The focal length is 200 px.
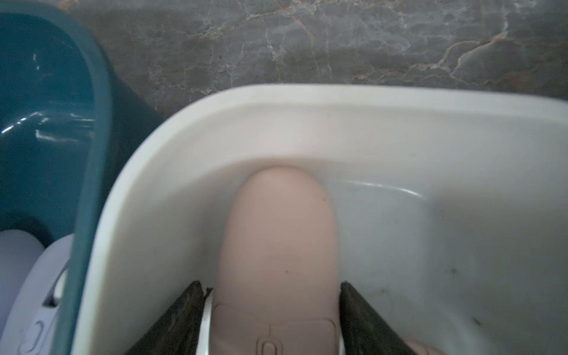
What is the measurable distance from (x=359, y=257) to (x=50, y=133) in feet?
0.672

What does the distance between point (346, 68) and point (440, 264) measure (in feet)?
0.370

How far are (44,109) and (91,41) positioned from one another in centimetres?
10.3

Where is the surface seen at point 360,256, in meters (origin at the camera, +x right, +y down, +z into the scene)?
(0.045, 0.038, 0.101)

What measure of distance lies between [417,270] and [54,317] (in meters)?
0.170

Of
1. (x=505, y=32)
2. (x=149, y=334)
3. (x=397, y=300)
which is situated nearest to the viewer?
(x=149, y=334)

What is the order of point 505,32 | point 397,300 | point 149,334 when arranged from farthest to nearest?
point 505,32 → point 397,300 → point 149,334

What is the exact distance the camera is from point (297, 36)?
132mm

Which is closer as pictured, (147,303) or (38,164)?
(147,303)

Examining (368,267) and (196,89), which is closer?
(368,267)

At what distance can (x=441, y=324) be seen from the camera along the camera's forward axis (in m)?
0.095

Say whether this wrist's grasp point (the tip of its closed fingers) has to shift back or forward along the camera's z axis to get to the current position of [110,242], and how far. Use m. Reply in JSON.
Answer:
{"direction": "back", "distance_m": 0.039}

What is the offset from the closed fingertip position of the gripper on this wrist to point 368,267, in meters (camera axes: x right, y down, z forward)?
(0.047, -0.008, 0.005)

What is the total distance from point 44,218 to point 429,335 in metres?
0.229

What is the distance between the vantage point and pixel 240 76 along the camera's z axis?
0.132 metres

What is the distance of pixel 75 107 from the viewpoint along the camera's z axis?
12.5 cm

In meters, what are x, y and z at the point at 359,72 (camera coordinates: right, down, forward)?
(0.054, -0.061, 0.125)

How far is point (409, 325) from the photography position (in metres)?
0.096

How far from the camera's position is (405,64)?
0.122 metres

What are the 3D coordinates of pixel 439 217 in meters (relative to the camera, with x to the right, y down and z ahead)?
(0.079, 0.018, 0.095)

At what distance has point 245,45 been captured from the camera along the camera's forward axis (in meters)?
0.135

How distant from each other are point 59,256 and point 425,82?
0.217 m

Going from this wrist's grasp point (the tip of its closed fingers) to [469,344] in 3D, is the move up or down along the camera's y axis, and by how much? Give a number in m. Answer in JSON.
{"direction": "down", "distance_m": 0.021}

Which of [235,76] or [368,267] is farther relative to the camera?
[235,76]

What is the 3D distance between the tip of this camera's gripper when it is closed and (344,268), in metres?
0.037

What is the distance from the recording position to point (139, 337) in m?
0.068

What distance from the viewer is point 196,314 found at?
80 millimetres
